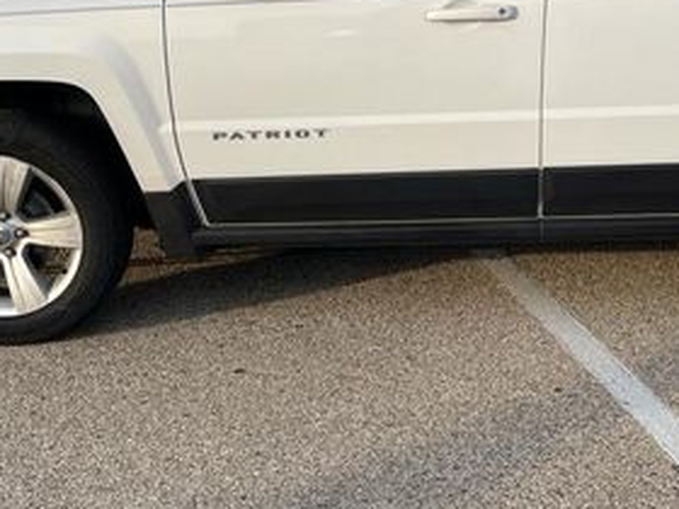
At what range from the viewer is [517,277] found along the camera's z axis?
5.32 meters

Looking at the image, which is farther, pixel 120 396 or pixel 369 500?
pixel 120 396

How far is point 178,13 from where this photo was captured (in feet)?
14.4

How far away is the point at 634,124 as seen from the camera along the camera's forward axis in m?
4.42

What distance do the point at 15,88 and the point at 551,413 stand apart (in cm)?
216

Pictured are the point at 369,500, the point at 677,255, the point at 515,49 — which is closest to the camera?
the point at 369,500

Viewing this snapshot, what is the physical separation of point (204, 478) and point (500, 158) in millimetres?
1511

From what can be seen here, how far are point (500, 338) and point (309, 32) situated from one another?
1276mm

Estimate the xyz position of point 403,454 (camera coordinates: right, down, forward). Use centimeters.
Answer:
(19, 58, 383)

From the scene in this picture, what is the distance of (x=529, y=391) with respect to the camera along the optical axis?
4210mm

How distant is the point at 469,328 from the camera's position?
479 centimetres

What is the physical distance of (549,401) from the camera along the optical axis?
4.14 m

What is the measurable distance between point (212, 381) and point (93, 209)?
74 centimetres

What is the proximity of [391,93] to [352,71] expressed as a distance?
0.49 feet

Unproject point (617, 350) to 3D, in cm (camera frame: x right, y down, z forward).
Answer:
(96, 33, 452)

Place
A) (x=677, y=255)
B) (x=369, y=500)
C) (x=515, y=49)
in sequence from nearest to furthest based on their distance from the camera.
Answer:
(x=369, y=500) → (x=515, y=49) → (x=677, y=255)

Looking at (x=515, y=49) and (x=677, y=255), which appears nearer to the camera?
(x=515, y=49)

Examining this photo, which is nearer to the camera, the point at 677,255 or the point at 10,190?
the point at 10,190

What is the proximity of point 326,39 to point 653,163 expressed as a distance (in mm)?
1201

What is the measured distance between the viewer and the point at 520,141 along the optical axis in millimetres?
4446

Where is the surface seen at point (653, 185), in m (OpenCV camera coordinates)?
(1.09, -0.24, 4.51)

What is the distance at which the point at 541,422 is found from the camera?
3.99m

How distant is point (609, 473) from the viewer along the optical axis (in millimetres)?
3638
